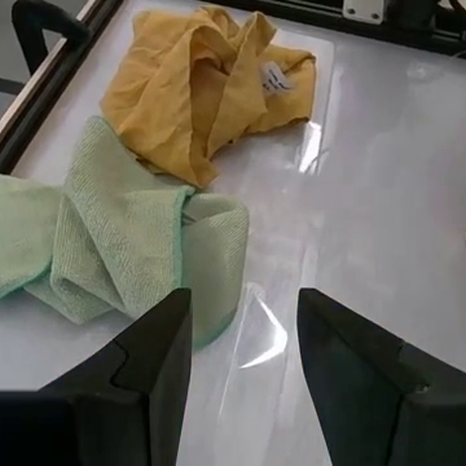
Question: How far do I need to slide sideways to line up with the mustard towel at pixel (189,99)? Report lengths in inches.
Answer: left by 1.2 inches

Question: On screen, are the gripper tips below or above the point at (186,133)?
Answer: below

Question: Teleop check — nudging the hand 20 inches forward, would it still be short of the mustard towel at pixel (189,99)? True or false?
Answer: false

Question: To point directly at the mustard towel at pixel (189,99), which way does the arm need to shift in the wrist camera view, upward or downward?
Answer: up

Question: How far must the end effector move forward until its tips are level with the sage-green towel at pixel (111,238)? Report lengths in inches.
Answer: approx. 7.4 inches

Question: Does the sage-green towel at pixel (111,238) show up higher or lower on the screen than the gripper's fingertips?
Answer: higher

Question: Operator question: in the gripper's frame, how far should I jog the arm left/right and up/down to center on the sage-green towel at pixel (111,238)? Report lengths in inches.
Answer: left by 3.2 inches, down by 1.9 inches

